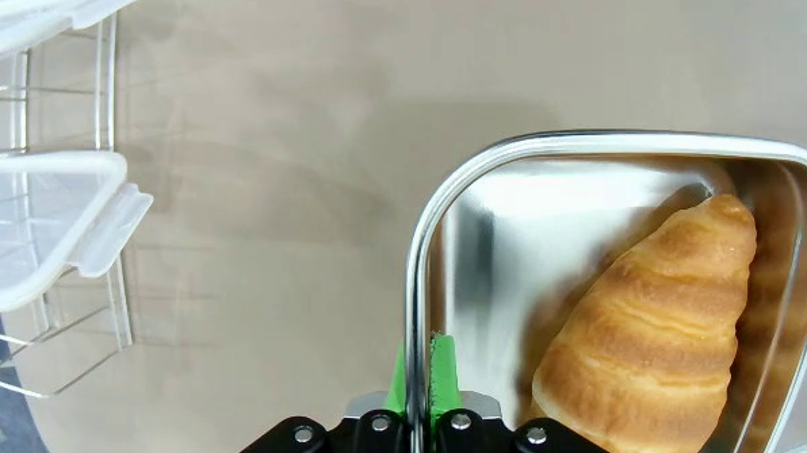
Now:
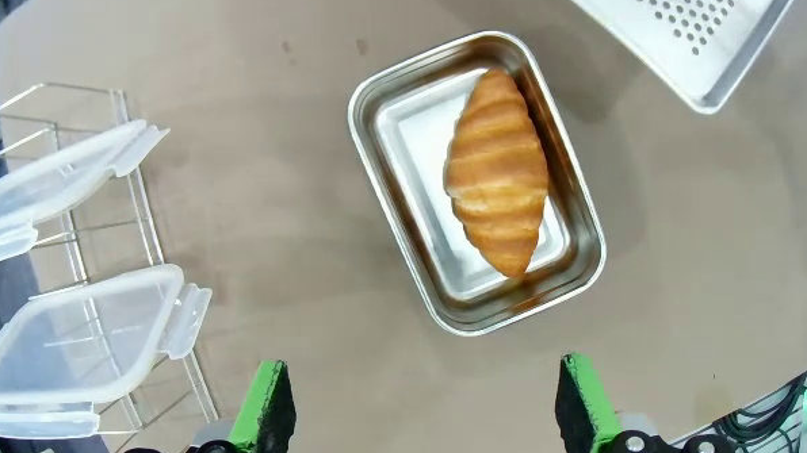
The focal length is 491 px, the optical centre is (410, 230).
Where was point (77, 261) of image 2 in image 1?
[20, 125]
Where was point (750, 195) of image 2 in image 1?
hidden
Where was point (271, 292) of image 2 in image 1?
[226, 216]
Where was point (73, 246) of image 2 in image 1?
[20, 107]
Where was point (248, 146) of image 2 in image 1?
[247, 37]
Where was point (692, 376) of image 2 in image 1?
hidden
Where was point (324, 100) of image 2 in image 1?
[353, 8]
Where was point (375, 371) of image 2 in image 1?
[322, 338]
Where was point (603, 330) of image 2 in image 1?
hidden
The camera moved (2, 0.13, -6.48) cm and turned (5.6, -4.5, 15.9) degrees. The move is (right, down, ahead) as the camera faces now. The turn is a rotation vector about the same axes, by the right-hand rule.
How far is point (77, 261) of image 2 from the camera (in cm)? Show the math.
In image 1: (20, 125)
Lens distortion: too large to triangulate
Depth ~ 37.8 cm
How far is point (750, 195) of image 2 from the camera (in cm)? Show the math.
In image 1: hidden, so can't triangulate
Depth ~ 35.7 cm
